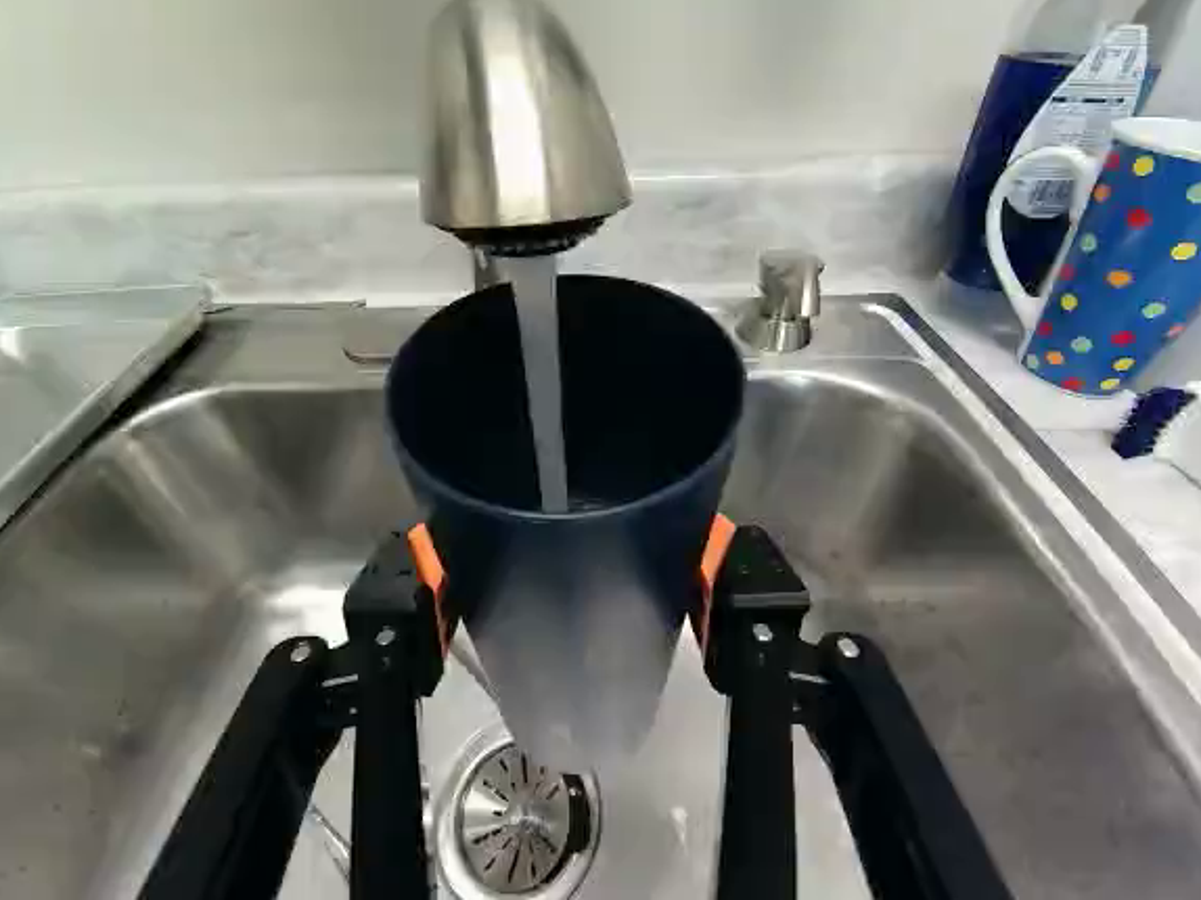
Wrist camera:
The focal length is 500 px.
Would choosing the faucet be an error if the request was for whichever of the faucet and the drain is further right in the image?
No.
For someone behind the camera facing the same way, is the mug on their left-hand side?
No.
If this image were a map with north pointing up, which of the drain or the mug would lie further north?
The mug.
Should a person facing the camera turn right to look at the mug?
No.
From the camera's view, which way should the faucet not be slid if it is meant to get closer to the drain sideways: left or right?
Right.
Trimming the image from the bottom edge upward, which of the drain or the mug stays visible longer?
The mug.
